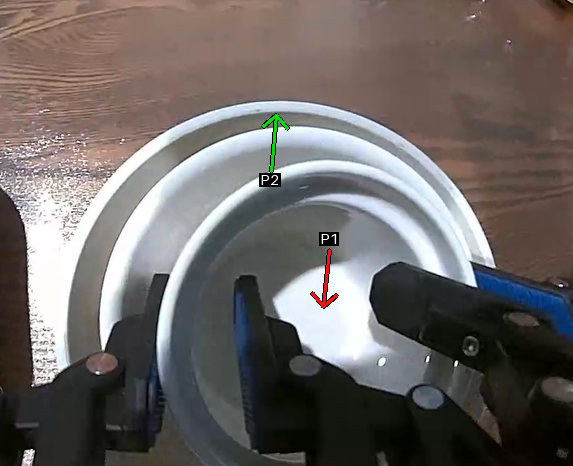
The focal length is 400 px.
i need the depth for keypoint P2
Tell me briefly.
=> It's 128 millimeters away.
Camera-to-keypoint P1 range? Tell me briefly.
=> The depth is 132 millimeters.
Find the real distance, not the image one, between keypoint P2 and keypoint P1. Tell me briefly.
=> approx 65 millimeters
